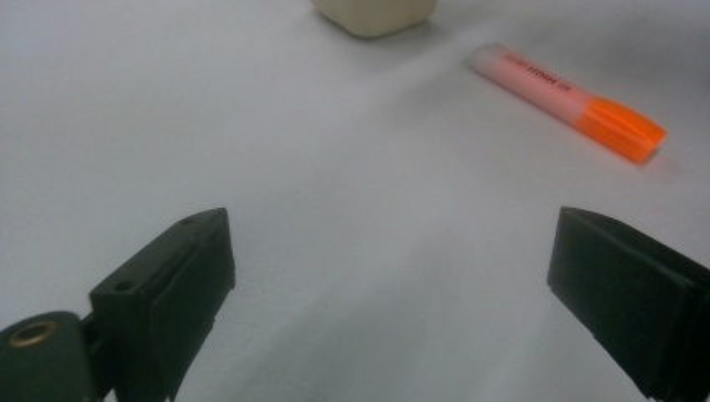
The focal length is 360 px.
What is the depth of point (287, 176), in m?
0.18
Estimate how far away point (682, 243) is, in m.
0.17
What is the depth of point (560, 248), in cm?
8.8
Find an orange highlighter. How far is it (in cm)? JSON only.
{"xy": [615, 124], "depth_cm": 19.7}
